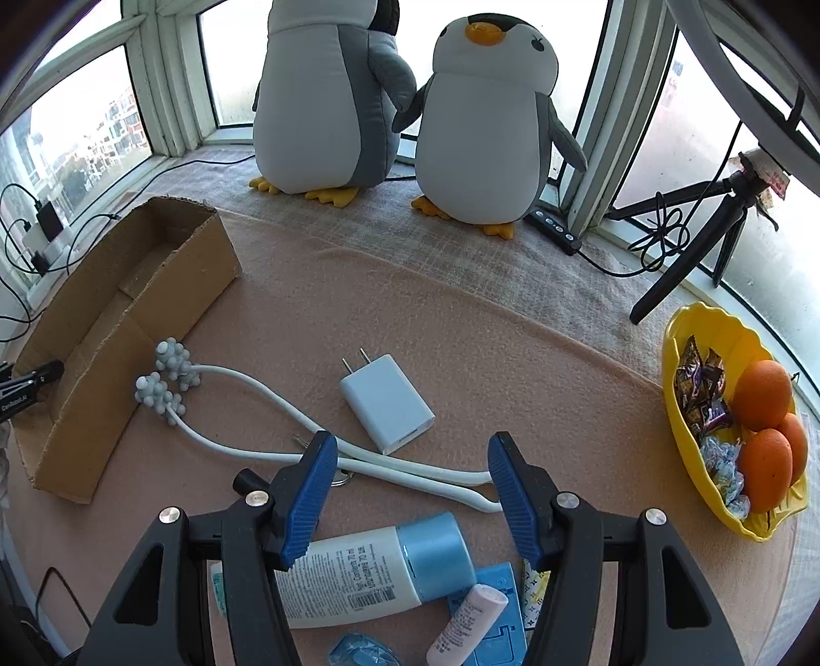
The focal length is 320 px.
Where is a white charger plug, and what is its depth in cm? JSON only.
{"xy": [391, 410], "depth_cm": 16.7}
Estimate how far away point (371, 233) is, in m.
0.276
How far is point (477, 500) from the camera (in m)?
0.153
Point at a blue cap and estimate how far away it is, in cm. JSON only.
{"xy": [434, 549], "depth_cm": 12.6}
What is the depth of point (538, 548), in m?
0.061
